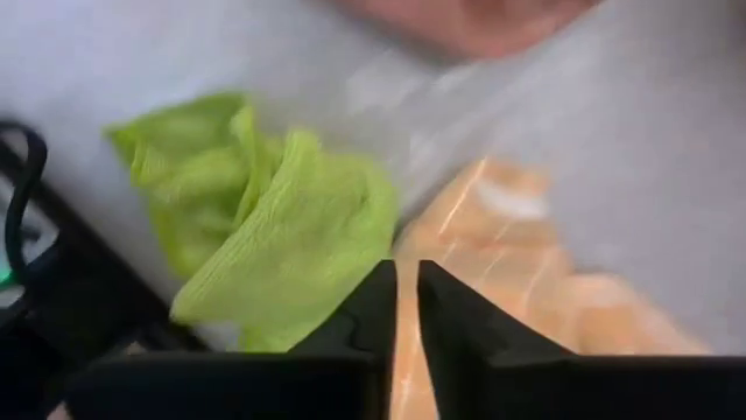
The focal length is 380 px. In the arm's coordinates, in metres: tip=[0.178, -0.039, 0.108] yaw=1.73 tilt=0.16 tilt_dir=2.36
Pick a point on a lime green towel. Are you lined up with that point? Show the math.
Lime green towel: at (269, 210)
Spot straight below the gripper: (373, 205)
Gap right in the picture ≈ -0.050 m
Gap up in the picture ≈ 0.004 m
Picture right, in the arm's axes = (cos(yaw), sin(yaw)) = (cos(1.73), sin(1.73)) = (-0.159, 0.987)
Picture up, in the arm's axes = (-sin(yaw), cos(yaw)) = (-0.987, -0.159)
Move = gap right * picture right + gap up * picture up = -0.050 * (-0.159, 0.987) + 0.004 * (-0.987, -0.159) = (0.004, -0.050) m
Target = tip + move = (0.178, -0.039) + (0.004, -0.050) = (0.182, -0.089) m
Length of the move = sqrt(0.004^2 + (-0.050)^2) = 0.050 m
Lined up (within 0.02 m)? 0.050 >= 0.02, so no
